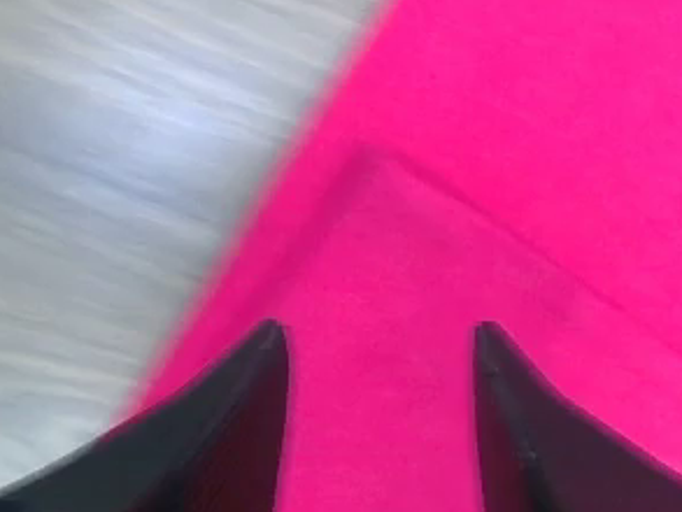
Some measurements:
Q: In this picture, how far from the camera is the spot at pixel (508, 222)? Answer in centimeters.
A: approx. 23.1 cm
Q: Find the distance between the spot at pixel (331, 77) and the camera. Answer in centimeters.
A: approx. 22.8 cm
Q: How much distance separates the camera from the spot at pixel (613, 492)? Answer in centimeters.
A: approx. 7.9 cm
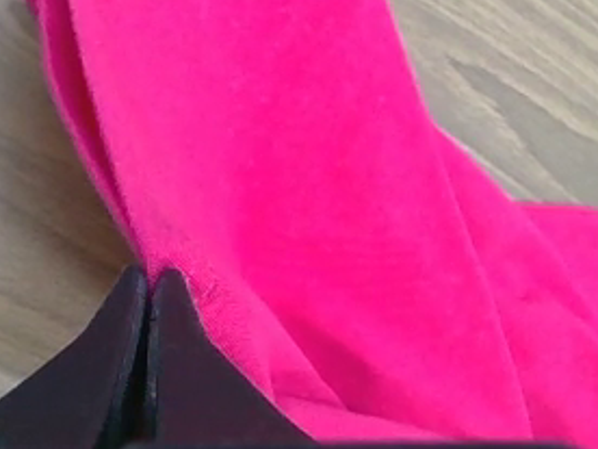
Q: In this picture, how far from the camera is the spot at pixel (3, 380)? Answer in centimeters.
A: approx. 27.4 cm
Q: Find the distance between the spot at pixel (267, 339) and the camera. Answer in centimeters.
A: approx. 28.6 cm
Q: How much distance separates the camera from the spot at pixel (438, 261)? Answer in centimeters.
A: approx. 31.9 cm
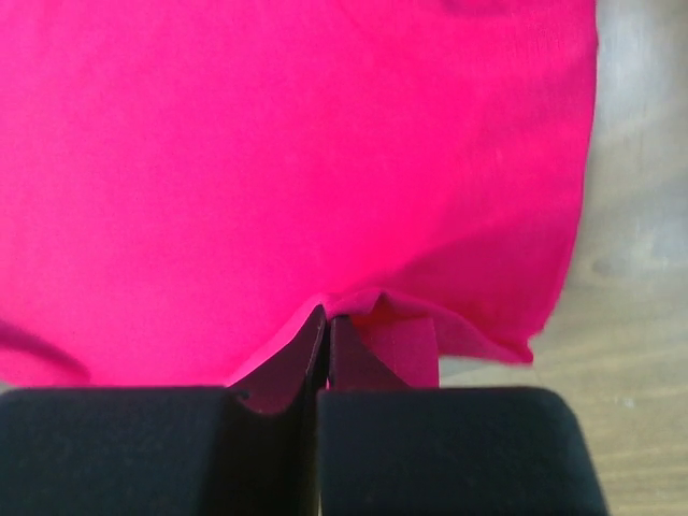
Q: In this picture, how far from the camera is the spot at pixel (440, 34)? Answer in centimeters.
A: approx. 19.4 cm
Q: Find the distance between the spot at pixel (288, 235) and the camera. Answer in centimeters.
A: approx. 26.1 cm
Q: How much distance separates the camera from the spot at pixel (201, 350)? Answer in centimeters.
A: approx. 32.6 cm
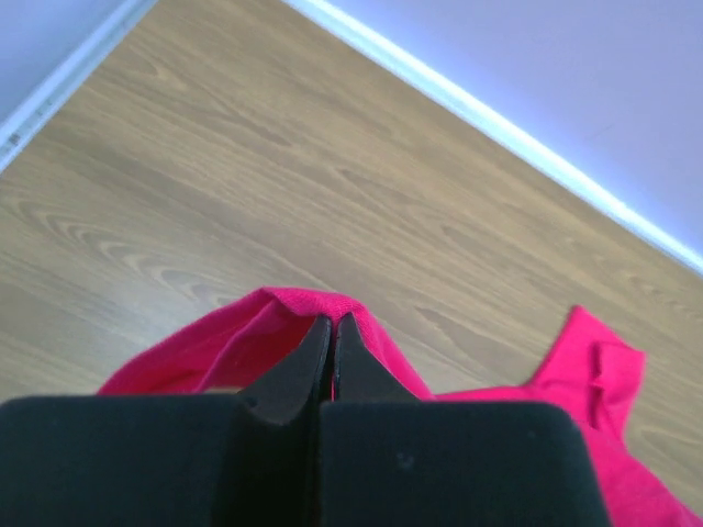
Q: In this picture, how far from the camera is the spot at pixel (153, 291)? Answer in centimeters.
A: approx. 34.6 cm
Q: Find the distance between the spot at pixel (53, 71) and the camera. Answer in centimeters.
A: approx. 36.9 cm
Q: How much distance separates the camera from the spot at pixel (549, 377)? Answer in centimeters.
A: approx. 44.4 cm
